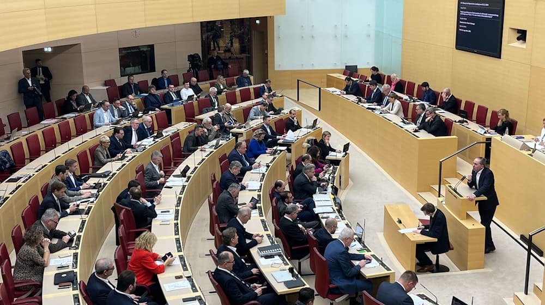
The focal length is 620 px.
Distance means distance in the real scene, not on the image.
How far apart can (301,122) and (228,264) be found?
35.9 ft

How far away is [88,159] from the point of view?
1222 cm

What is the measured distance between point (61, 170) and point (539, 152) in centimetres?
804

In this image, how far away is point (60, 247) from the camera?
8.06 m

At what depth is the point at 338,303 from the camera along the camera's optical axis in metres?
8.75

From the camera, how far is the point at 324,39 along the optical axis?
2433 centimetres

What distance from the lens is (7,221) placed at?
9.57 metres

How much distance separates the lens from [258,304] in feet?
24.1

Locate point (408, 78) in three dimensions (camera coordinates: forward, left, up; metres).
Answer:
(20.86, -4.57, 2.48)

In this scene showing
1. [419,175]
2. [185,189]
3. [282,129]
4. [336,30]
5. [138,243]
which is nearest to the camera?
[138,243]

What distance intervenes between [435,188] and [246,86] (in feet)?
29.2

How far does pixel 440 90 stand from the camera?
18.6 meters

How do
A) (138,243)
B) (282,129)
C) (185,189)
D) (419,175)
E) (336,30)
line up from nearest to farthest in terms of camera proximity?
(138,243) < (185,189) < (419,175) < (282,129) < (336,30)

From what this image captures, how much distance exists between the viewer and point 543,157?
10602mm

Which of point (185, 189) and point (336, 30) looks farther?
point (336, 30)

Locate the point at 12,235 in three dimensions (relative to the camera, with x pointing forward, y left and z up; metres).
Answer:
(8.11, 3.39, -1.09)

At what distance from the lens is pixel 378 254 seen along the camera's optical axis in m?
10.7

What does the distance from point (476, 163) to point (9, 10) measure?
27.8ft

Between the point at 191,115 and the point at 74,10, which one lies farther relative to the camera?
the point at 191,115

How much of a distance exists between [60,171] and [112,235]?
5.42 feet

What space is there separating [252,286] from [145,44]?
15118 millimetres

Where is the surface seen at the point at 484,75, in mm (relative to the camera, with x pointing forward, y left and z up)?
(15992, -5469, 1987)

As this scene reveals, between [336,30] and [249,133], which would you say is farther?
[336,30]
